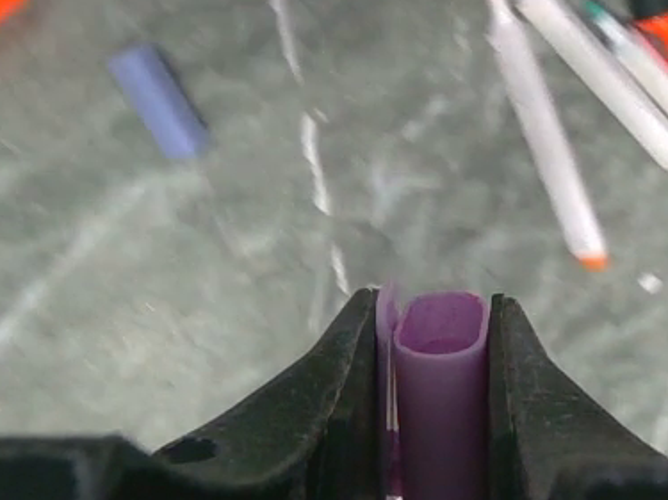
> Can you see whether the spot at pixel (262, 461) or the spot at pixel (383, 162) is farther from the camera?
The more distant is the spot at pixel (383, 162).
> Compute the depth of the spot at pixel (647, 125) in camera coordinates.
The camera is 25.2 cm from the spot at pixel (647, 125).
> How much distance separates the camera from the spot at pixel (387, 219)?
I'd estimate 24.9 cm.
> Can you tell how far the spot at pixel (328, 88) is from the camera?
Somewhere near 23.1 cm.
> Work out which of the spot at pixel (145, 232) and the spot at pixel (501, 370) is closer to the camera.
That would be the spot at pixel (501, 370).
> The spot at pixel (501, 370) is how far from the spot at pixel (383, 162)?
Just about 15.0 cm.
